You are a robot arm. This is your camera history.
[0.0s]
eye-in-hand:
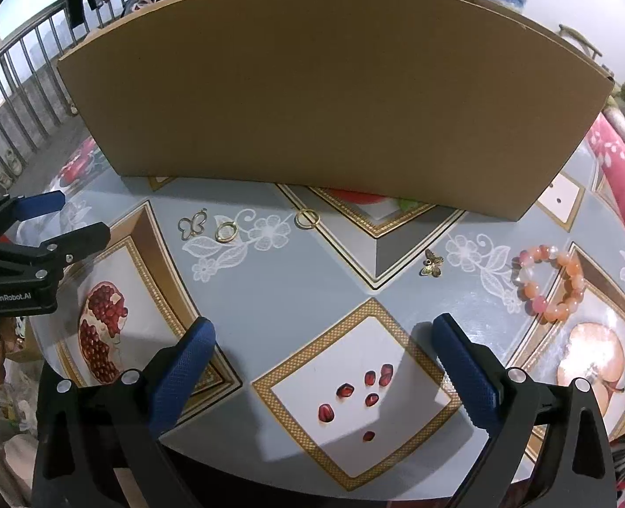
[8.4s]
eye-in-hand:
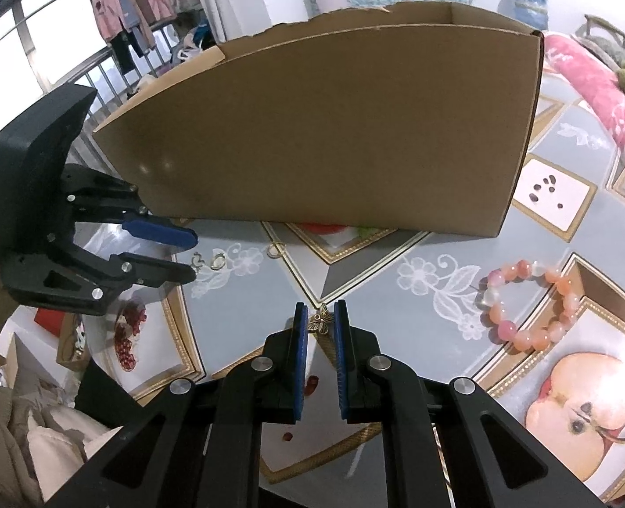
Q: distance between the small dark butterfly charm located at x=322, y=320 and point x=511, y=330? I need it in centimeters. 9.6 centimetres
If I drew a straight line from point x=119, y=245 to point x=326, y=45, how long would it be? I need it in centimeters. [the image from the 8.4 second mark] 29.4 centimetres
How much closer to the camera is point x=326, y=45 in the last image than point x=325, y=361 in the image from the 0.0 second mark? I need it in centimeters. 3.6 centimetres
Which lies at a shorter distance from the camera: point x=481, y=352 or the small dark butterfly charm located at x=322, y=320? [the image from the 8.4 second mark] point x=481, y=352
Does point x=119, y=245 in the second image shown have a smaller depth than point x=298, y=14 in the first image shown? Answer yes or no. no
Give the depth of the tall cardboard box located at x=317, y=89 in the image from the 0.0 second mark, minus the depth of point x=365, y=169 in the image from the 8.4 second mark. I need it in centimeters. -2.9 centimetres
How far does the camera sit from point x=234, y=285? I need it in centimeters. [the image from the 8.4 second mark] 16.7 centimetres
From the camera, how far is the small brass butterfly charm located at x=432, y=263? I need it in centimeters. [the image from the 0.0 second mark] 13.0 centimetres
